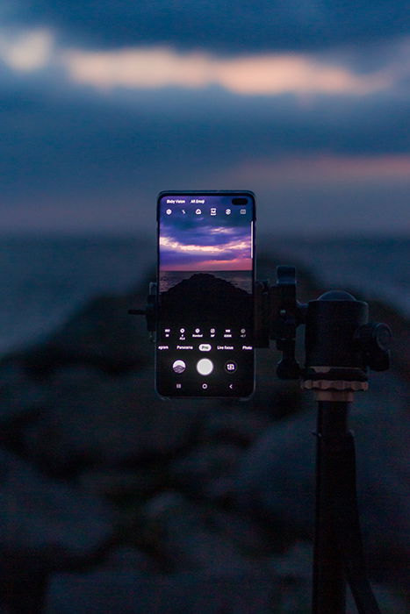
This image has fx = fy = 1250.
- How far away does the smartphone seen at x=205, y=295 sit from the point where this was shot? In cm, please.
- About 97.6 cm
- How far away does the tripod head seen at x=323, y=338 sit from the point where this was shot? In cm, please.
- About 93.5 cm
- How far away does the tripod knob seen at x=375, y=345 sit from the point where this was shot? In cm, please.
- About 91.1 cm
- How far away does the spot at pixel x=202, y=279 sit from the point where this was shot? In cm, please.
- About 98.5 cm
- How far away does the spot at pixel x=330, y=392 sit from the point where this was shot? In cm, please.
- About 93.6 cm
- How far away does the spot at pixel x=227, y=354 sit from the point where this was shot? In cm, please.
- About 97.2 cm
